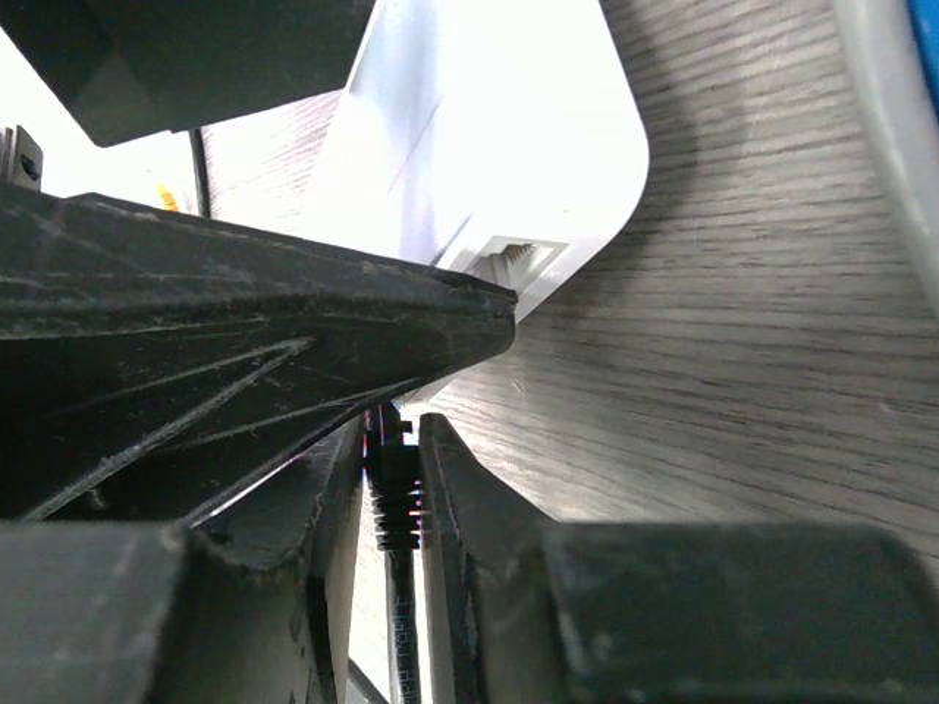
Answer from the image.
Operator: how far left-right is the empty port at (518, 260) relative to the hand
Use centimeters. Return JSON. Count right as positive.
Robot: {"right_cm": 2.1}
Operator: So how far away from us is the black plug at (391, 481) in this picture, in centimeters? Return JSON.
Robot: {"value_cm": 12.7}
